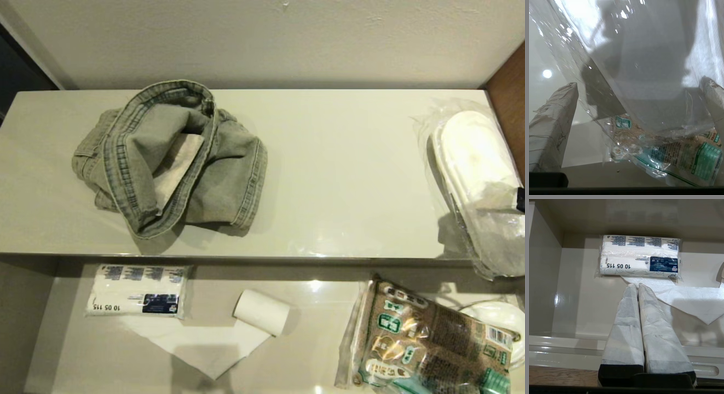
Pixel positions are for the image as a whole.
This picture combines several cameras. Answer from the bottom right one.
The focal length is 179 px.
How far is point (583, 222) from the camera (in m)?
0.43
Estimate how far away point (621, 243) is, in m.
0.44
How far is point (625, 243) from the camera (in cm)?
43.5
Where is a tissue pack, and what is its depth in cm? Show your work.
Pixel: (640, 257)
Opposite edges: (599, 255), (679, 258)
Span in the image = sqrt((679 - 599)^2 + (258 - 255)^2) = 80 px
Actual span: about 19.4 cm
Depth = focal length * actual span / span in the image = 179 * 19.4 / 80 = 43.4 cm
